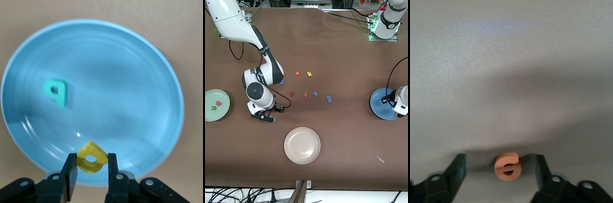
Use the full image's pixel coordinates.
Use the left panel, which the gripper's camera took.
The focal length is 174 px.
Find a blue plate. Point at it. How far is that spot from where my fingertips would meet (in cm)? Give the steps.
Where the fingertips would meet: at (91, 163), depth ≈ 16.4 cm
Blue plate: at (128, 78), depth ≈ 18.9 cm
Forward = object depth − fingertip depth = 18.9 − 16.4 = 2.5 cm
Right of the fingertips ≈ 3.9 cm
Down from the fingertips ≈ -8.3 cm
Straight-line distance = √(forward² + right² + down²) = √(2.5² + 3.9² + (-8.3)²) = 9.5 cm
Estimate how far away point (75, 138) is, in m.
0.22
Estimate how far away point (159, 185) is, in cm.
10.5
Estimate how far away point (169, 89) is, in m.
0.18
